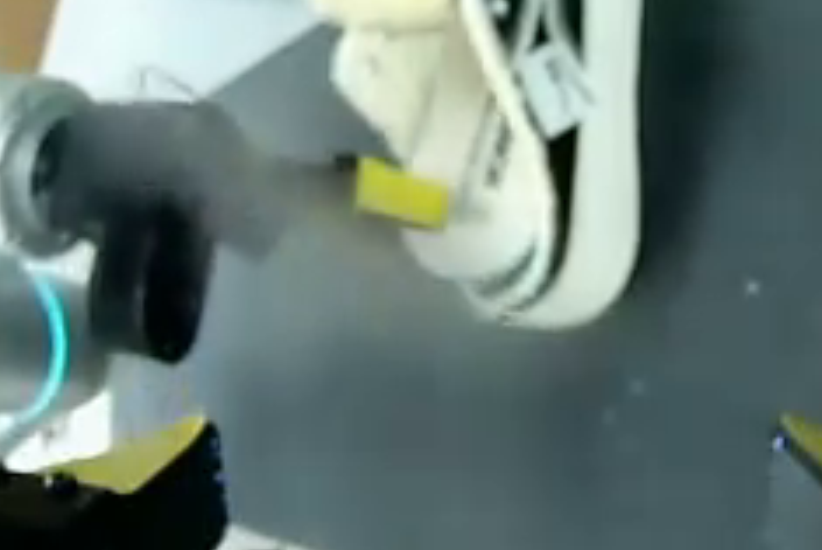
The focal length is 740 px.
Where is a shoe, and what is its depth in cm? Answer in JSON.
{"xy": [491, 12], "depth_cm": 28.9}
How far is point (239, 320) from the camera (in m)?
0.55
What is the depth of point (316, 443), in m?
0.45
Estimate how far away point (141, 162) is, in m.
0.29
